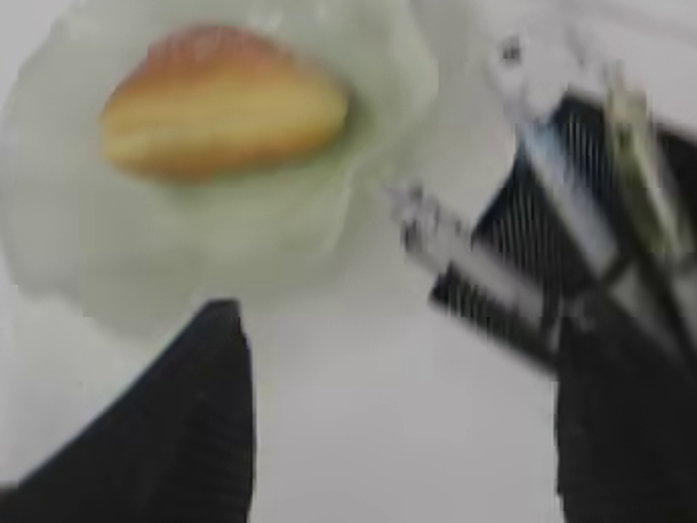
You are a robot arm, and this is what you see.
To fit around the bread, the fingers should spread 6.2 centimeters.
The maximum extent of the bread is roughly 10.0 centimeters.
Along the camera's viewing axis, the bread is 39.6 centimeters out.
